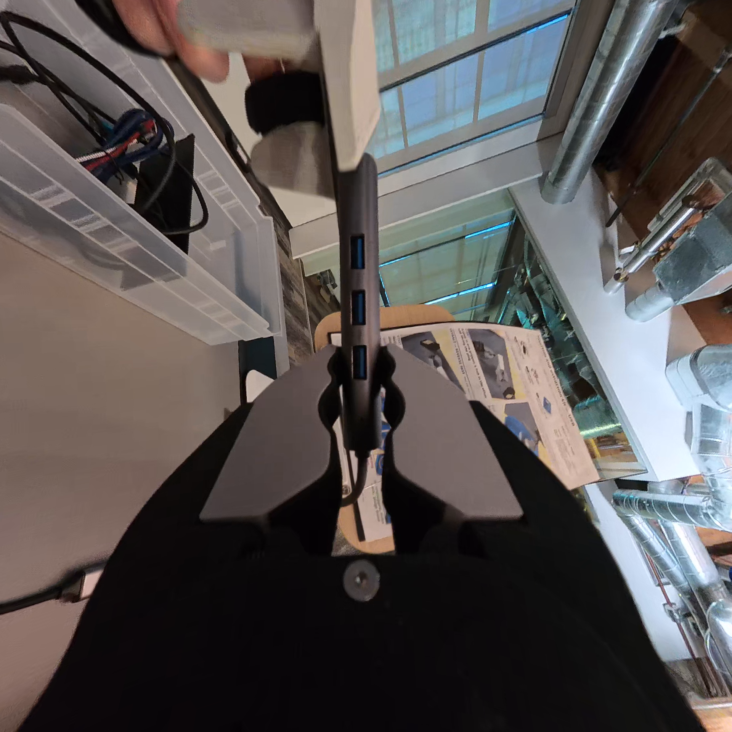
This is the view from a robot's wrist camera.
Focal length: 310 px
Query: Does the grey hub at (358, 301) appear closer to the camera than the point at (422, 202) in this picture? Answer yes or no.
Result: yes
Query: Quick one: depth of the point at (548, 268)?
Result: roughly 9.4ft
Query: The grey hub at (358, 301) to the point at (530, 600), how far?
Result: roughly 0.3ft
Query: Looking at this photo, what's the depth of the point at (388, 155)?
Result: roughly 10.0ft
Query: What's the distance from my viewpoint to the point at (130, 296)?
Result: roughly 1.0ft
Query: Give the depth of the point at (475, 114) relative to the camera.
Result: roughly 9.4ft
